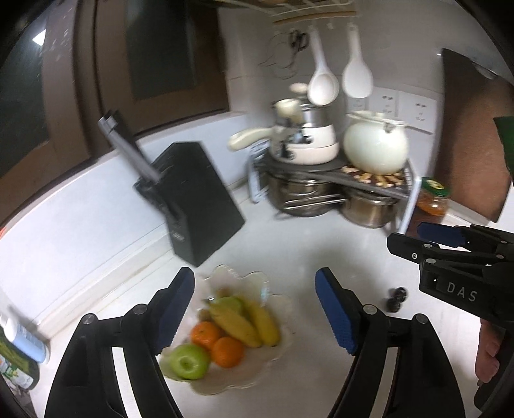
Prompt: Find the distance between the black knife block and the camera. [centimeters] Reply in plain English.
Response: Roughly 35.3 cm from the viewpoint.

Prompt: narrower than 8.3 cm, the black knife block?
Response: No

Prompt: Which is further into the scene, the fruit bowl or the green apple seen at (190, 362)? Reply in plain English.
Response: The fruit bowl, it's more distant.

